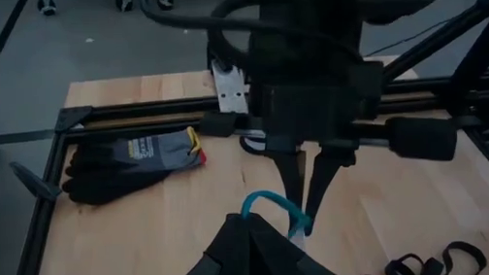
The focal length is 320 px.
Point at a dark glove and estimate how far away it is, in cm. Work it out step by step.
Location: (115, 168)
Opposite edges: (71, 177), (203, 156)
Span in the image = √((203 − 71)² + (177 − 156)²) = 134 px
Physical span ≈ 21.4 cm
Distance from the camera = focal length × physical span ÷ span in the image = 320 × 21.4 ÷ 134 = 51.1 cm
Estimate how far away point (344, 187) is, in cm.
49.7
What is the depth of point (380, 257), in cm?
42.5
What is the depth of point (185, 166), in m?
0.515
